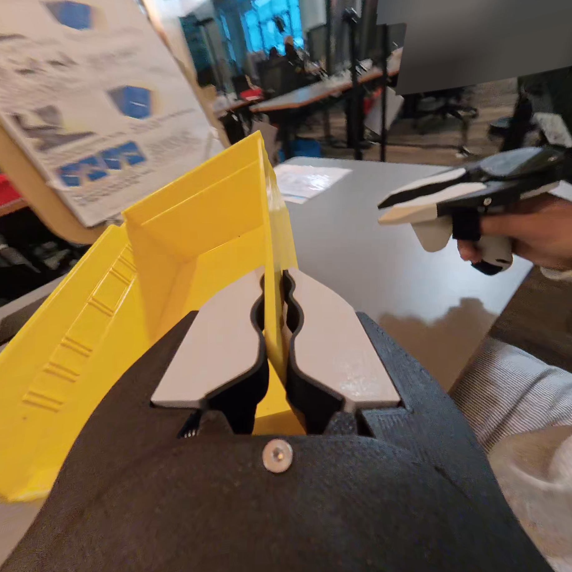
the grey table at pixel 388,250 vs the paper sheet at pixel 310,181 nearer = The grey table.
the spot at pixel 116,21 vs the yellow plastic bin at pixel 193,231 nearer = The yellow plastic bin at pixel 193,231.
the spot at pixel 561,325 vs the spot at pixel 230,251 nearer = The spot at pixel 230,251.
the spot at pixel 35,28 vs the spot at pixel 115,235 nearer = The spot at pixel 115,235.
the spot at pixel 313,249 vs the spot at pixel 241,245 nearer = The spot at pixel 241,245.
